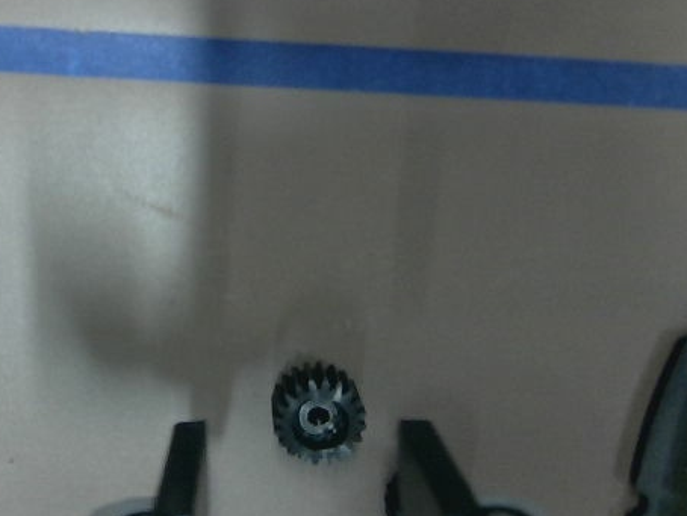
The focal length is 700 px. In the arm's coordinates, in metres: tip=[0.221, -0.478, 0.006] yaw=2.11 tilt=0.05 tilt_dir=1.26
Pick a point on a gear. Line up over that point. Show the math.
Gear: at (318, 412)
Going straight down, the gripper lands at: (298, 445)
Gap right in the image ≈ 0.005 m
Gap up in the image ≈ 0.008 m
Image right, in the arm's axes = (cos(yaw), sin(yaw)) = (cos(2.11), sin(2.11)) = (-0.513, 0.858)
Image up, in the arm's axes = (-sin(yaw), cos(yaw)) = (-0.858, -0.513)
Move = gap right · image right + gap up · image up = 0.005 · (-0.513, 0.858) + 0.008 · (-0.858, -0.513) = (-0.009, 0.000) m
Target = tip + move = (0.221, -0.478) + (-0.009, 0.000) = (0.212, -0.478) m
Distance to move = √((-0.009)² + 0.000²) = 0.009 m
Lined up before moving (within 0.02 m)? 0.009 < 0.02, so yes
